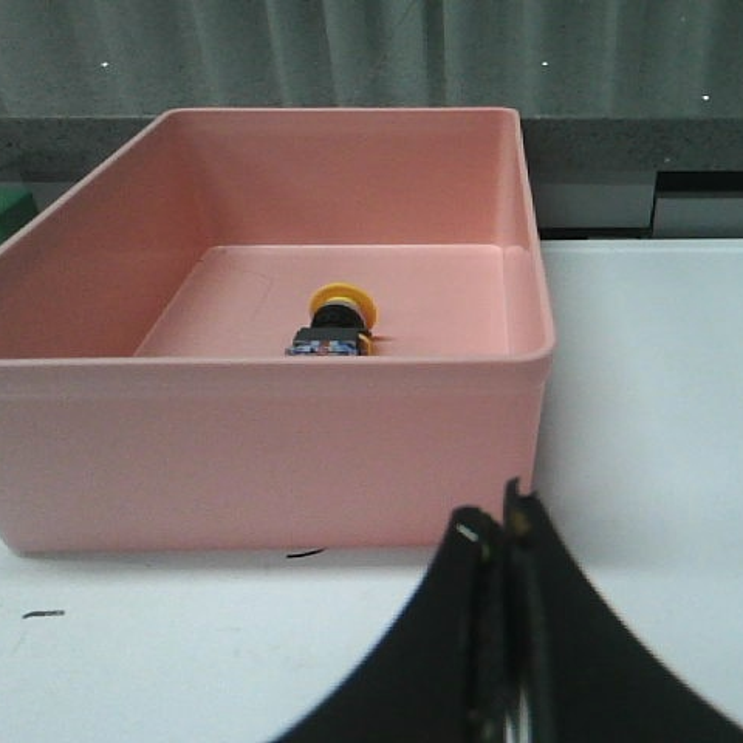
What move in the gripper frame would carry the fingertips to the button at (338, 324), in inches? Left by 3.4 in / down by 2.5 in / forward by 11.9 in.
